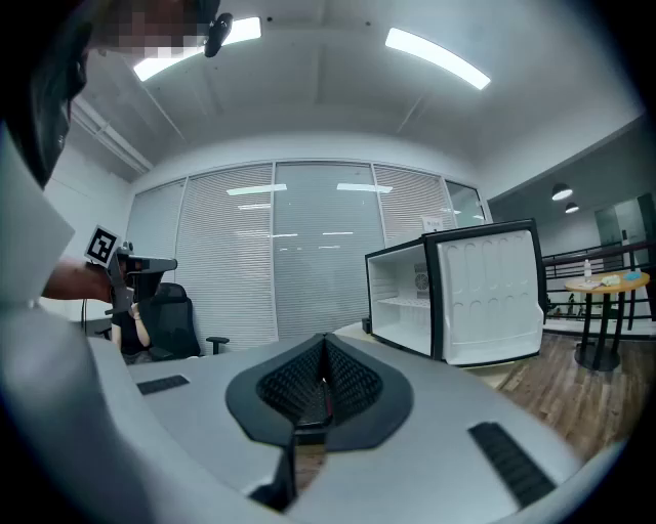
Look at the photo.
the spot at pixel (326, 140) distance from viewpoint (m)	1.7
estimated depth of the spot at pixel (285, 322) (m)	1.3
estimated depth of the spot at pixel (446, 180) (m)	1.8
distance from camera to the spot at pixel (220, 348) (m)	1.2
